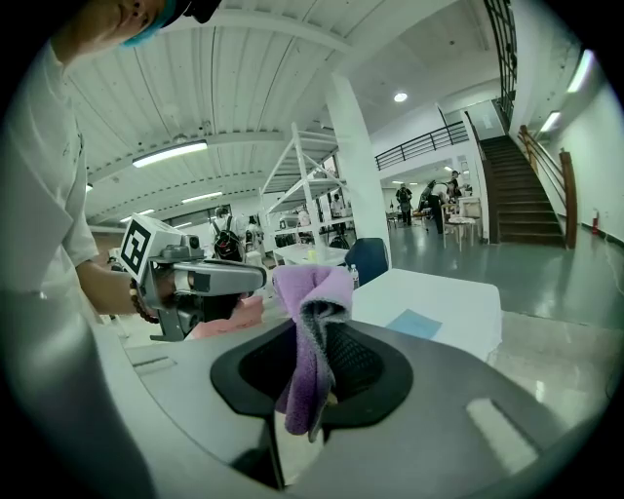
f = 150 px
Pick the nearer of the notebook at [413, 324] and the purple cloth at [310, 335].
the purple cloth

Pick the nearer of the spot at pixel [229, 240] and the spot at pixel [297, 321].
the spot at pixel [297, 321]

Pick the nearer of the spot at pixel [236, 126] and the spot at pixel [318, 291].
the spot at pixel [318, 291]

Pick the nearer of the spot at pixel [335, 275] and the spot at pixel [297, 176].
the spot at pixel [335, 275]

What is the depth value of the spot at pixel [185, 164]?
226.3 cm

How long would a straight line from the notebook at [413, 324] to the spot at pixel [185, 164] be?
407.1 cm

